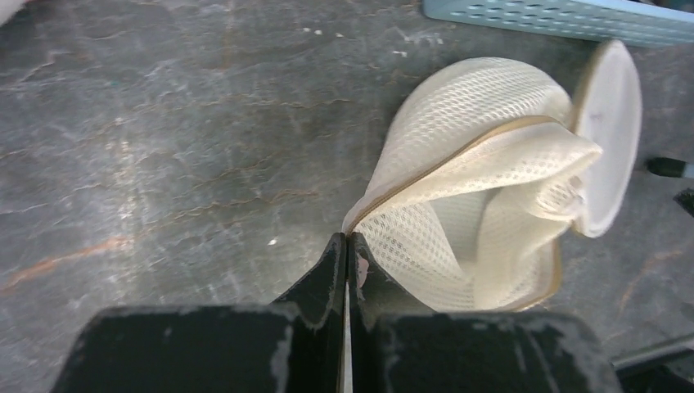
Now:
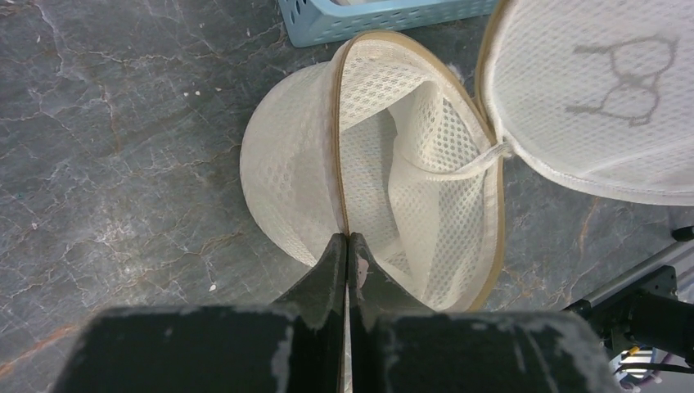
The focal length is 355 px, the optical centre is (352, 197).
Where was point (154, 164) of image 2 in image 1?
[254, 93]
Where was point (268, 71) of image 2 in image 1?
[392, 33]
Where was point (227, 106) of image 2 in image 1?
[342, 56]
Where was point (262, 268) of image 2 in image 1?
[326, 236]
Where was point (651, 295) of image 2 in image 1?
[673, 375]
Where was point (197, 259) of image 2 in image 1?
[266, 208]
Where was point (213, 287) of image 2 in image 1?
[273, 242]
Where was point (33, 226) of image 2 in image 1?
[118, 121]
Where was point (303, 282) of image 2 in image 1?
on the gripper
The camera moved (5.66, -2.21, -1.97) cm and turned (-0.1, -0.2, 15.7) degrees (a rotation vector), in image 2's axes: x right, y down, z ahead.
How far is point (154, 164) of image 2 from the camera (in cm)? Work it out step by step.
Match in image 1: (254, 93)
Lens distortion: small
Corrected for the turn = (254, 93) rotated by (0.1, 0.2, -15.7) degrees = (231, 123)
Disparity in x = 231 − 154 = 77 px
Pixels from centre = 231 − 352 = -121 px
Depth = (focal length × move right − pixels from centre × move ahead) / disparity = (355 × 5.66 − (-121) × (-1.97)) / 77 = (2009.3 − 238.37) / 77 = 1770.93 / 77 = 23.0 cm
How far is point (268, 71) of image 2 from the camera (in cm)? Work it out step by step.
Match in image 1: (392, 33)
Lens distortion: small
Corrected for the turn = (392, 33) rotated by (0.1, 0.2, -15.7) degrees = (347, 27)
Disparity in x = 347 − 268 = 79 px
Pixels from centre = 347 − 352 = -5 px
Depth = (focal length × move right − pixels from centre × move ahead) / disparity = (355 × 5.66 − (-5) × (-1.97)) / 79 = (2009.3 − 9.85) / 79 = 1999.45 / 79 = 25.3 cm
